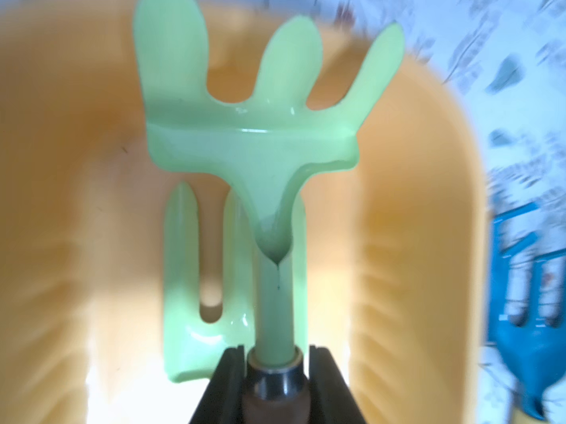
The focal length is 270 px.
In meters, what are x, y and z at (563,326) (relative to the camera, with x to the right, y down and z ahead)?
(0.196, 0.075, 0.196)

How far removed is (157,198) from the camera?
0.124 metres

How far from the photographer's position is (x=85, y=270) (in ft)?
0.383

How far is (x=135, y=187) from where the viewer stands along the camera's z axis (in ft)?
0.399

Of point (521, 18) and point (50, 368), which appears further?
point (521, 18)

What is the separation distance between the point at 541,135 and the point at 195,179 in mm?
230

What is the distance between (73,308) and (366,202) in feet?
0.484

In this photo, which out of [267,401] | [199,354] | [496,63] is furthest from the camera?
[496,63]

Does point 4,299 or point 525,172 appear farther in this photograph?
point 525,172

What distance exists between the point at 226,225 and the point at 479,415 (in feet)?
0.684

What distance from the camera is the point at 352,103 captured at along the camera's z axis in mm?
96

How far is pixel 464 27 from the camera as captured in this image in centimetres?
17.0

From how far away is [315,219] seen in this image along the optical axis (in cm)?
14.5

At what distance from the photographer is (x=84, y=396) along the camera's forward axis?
0.119 metres

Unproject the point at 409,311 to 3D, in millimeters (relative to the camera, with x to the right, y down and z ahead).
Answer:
(56, 41, 121)

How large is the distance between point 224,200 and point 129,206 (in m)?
0.043

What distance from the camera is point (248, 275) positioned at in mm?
134

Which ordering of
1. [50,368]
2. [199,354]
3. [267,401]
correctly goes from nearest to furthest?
[267,401] < [50,368] < [199,354]

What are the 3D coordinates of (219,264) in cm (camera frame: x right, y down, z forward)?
(-3.2, 2.5, 13.3)

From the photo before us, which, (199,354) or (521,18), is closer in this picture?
(199,354)

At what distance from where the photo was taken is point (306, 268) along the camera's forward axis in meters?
0.142
